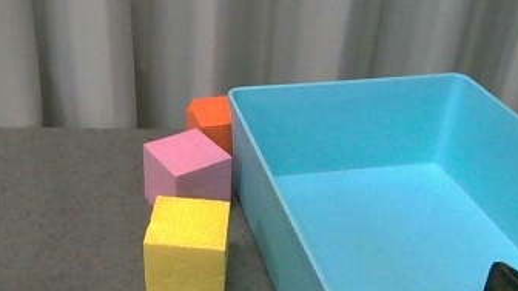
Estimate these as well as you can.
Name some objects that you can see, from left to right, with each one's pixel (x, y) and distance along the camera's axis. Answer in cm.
pink cube: [187, 163]; 53.2 cm
orange cube: [211, 116]; 61.4 cm

